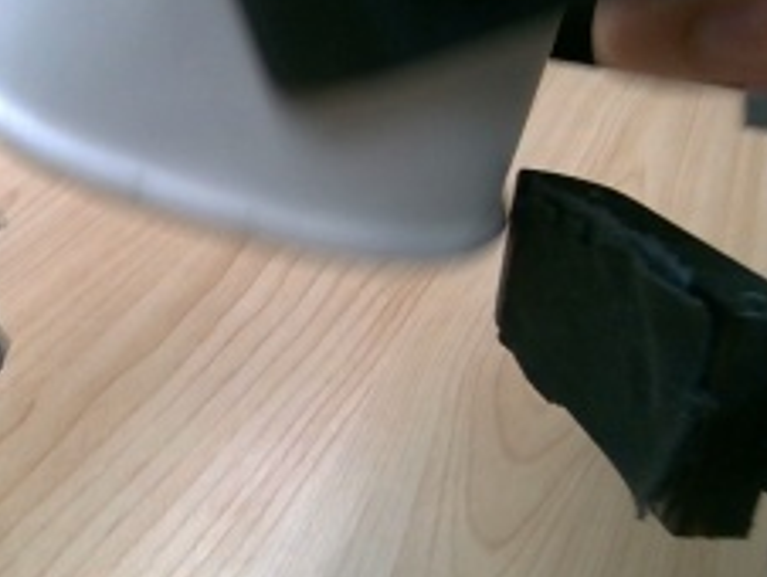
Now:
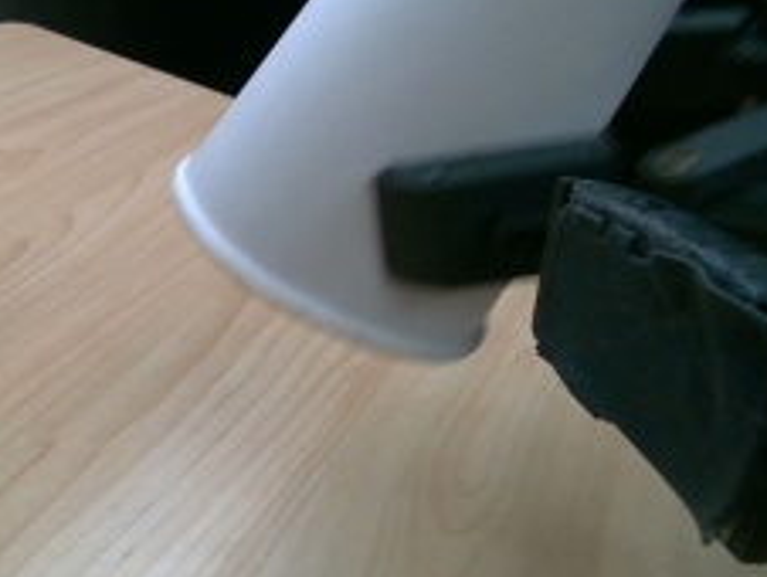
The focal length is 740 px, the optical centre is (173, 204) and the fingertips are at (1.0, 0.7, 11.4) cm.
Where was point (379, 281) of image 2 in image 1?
[281, 111]
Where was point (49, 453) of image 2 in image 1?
[29, 417]
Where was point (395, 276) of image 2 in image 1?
[287, 86]
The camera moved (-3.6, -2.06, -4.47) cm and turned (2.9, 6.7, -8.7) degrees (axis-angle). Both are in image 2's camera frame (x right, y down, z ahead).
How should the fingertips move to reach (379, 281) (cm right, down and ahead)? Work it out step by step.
In image 1: (281, 111)
Lens distortion: small
Without the rotation = (281, 111) rotated by (-2.9, -6.7, 8.7) degrees = (203, 160)
Parallax in x = 203 - 379 = -176 px
Pixels from centre = 203 - 173 = 30 px
Depth = (focal length × move right - pixels from centre × move ahead) / parallax = (740 × (-3.6) - 30 × (-4.47)) / (-176) = (-2664 - (-134.1)) / (-176) = -2529.9 / (-176) = 14.4 cm
Right of the camera = (x - centre x) × depth / focal length = (379 - 173) × 14.4 / 740 = 4.0 cm
Down from the camera = (y - centre y) × depth / focal length = (281 - 204) × 14.4 / 740 = 1.5 cm
From the fingertips = (right, down, depth) - fingertips = (4.0, 1.5, 14.4) - (1.0, 0.7, 11.4) = (3.0, 0.8, 3.0) cm
Would closing now pinch that exact spot? no
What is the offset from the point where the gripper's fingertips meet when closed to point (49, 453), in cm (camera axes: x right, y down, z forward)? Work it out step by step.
In image 1: (29, 417)
Lens distortion: small
Without the rotation = (29, 417) rotated by (-2.9, -6.7, 8.7) degrees = (-102, 434)
Parallax in x = -102 - 49 = -151 px
Pixels from centre = -102 - 173 = -275 px
Depth = (focal length × move right - pixels from centre × move ahead) / parallax = (740 × (-3.6) - (-275) × (-4.47)) / (-151) = (-2664 - 1229.25) / (-151) = -3893.25 / (-151) = 25.8 cm
Right of the camera = (x - centre x) × depth / focal length = (49 - 173) × 25.8 / 740 = -4.3 cm
Down from the camera = (y - centre y) × depth / focal length = (453 - 204) × 25.8 / 740 = 8.7 cm
From the fingertips = (right, down, depth) - fingertips = (-4.3, 8.7, 25.8) - (1.0, 0.7, 11.4) = (-5.3, 8.0, 14.4) cm
Would closing now pinch that exact spot? no
